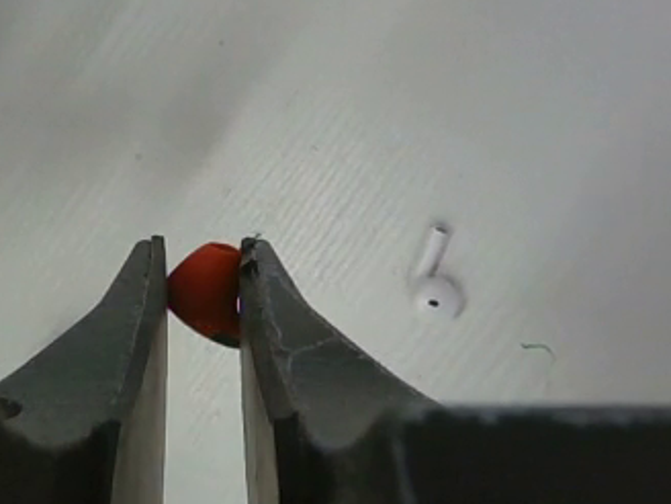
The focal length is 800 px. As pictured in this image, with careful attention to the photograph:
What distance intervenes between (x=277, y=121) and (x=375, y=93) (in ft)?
0.128

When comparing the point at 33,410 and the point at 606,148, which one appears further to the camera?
the point at 606,148

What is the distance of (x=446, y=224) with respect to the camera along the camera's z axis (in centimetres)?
28.6

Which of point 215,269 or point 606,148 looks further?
point 606,148

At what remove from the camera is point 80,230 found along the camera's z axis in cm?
32.9

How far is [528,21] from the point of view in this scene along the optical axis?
0.276 meters

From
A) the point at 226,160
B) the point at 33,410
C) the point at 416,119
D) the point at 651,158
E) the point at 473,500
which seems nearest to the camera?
the point at 473,500

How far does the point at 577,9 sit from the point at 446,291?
4.08 inches

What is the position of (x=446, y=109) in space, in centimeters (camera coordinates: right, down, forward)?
(3.9, -5.0, 28.5)

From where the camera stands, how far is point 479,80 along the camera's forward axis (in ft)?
0.923

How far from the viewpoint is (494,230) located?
28.1 centimetres

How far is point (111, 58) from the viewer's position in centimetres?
32.4

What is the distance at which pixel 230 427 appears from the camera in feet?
1.021

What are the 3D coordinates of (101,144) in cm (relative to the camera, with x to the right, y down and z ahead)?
(-9.9, -4.5, 32.6)

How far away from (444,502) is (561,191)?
25.1 centimetres

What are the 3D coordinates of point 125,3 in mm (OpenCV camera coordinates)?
(-88, -105, 321)

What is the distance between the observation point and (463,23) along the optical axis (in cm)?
28.2

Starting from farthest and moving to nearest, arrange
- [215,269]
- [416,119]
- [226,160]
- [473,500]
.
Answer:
[226,160]
[416,119]
[215,269]
[473,500]

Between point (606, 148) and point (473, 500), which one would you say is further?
point (606, 148)

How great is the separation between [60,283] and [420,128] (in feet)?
0.540

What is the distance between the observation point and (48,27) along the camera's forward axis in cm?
33.3

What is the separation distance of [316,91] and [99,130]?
3.82 inches

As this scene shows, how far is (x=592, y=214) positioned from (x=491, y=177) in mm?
33
